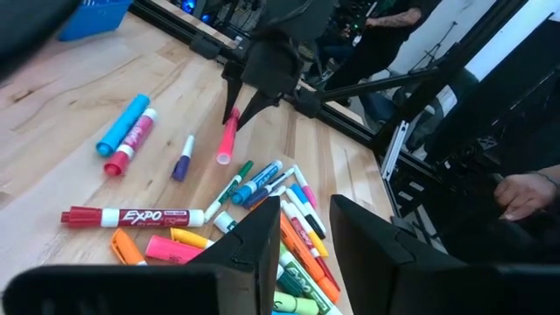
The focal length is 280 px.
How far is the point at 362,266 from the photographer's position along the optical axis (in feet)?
0.250

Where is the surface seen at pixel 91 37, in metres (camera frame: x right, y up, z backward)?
(-0.307, 0.198, -0.452)

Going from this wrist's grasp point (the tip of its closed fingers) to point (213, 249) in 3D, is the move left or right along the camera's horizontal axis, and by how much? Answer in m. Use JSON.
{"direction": "left", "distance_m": 0.026}

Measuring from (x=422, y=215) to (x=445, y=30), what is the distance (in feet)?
11.113

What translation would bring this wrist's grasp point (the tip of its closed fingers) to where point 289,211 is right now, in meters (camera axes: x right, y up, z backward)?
(0.000, -0.052, -0.284)

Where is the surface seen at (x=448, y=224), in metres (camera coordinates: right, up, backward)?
(1.490, -0.575, -2.514)

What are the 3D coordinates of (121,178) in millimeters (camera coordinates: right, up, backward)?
(-172, -19, -301)

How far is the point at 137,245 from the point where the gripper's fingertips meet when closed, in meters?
0.216

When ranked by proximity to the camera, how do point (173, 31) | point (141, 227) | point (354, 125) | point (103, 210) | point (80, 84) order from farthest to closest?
point (354, 125) > point (173, 31) > point (80, 84) > point (141, 227) > point (103, 210)

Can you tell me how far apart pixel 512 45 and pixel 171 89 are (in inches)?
132.09

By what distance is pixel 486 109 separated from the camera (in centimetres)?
238.4

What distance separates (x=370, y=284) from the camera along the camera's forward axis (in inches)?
2.82

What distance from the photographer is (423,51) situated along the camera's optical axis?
15.316ft

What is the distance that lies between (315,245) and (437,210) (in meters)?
2.765

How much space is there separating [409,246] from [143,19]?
0.695m

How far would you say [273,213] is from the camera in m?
0.088

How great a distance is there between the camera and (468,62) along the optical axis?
0.600m

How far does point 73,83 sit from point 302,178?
34.3cm

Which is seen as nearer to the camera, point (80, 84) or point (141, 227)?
point (141, 227)

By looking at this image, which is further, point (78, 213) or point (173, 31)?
point (173, 31)

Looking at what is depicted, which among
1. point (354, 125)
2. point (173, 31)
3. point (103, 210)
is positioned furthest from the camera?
point (354, 125)

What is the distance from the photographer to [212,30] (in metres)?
0.764

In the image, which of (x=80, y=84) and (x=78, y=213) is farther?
(x=80, y=84)

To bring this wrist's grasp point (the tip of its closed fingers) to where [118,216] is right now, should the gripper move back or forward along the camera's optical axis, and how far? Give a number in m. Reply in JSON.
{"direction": "forward", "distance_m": 0.143}

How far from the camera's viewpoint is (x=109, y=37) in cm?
48.1

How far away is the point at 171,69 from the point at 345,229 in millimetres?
509

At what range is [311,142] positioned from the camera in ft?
1.952
